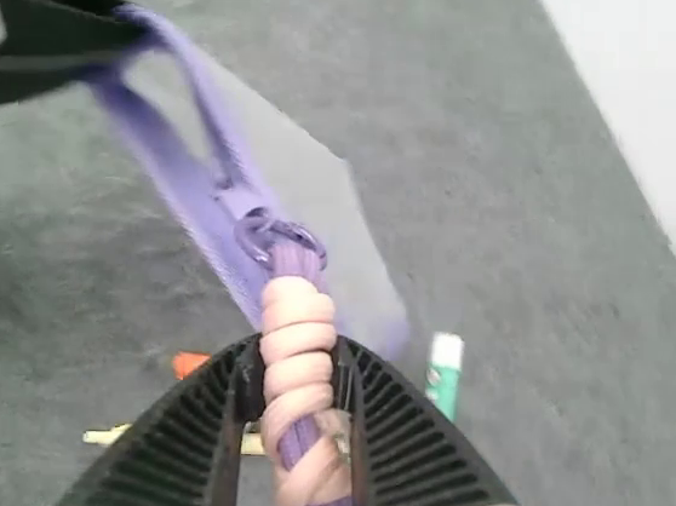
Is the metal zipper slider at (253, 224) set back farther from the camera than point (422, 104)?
No

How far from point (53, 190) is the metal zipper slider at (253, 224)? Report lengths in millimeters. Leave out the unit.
193

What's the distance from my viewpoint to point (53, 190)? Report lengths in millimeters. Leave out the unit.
299

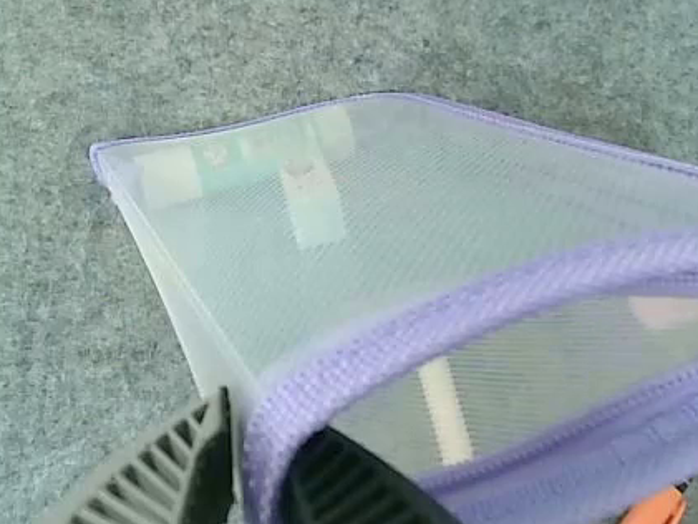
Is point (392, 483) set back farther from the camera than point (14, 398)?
No

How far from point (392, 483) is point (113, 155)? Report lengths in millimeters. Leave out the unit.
218

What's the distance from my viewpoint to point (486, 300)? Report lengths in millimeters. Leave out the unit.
119

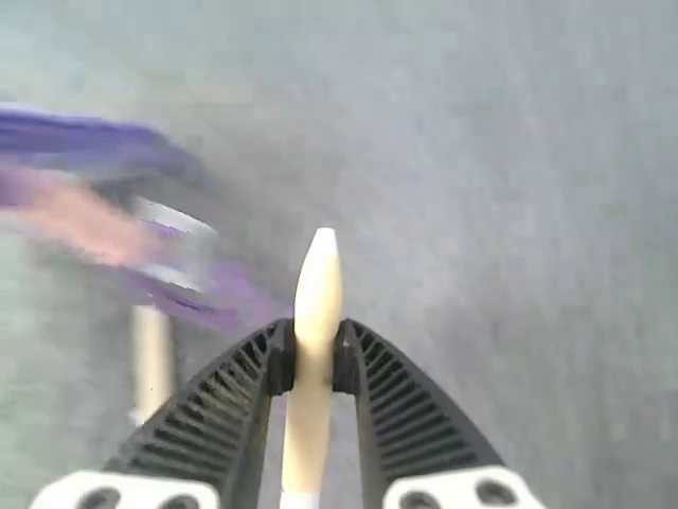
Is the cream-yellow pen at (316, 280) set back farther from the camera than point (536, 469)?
No

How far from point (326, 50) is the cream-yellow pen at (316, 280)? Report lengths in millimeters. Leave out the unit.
221

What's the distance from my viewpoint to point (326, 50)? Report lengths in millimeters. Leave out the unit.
302

